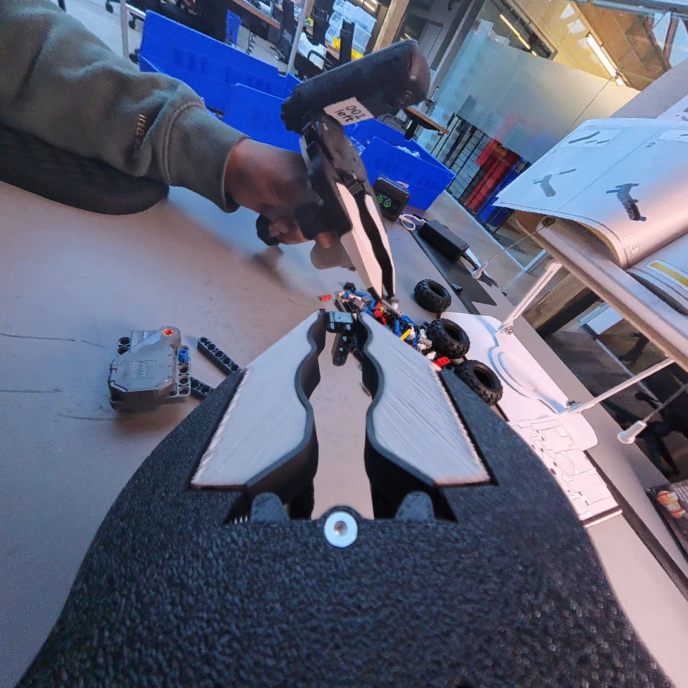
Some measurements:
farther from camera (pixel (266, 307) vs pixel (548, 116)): Pixel (548, 116)
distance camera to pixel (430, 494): 6.2 centimeters
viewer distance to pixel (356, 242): 24.3 centimeters
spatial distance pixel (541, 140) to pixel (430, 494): 519.8 centimeters
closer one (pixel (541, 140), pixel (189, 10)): Pixel (189, 10)
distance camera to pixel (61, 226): 23.6 centimeters
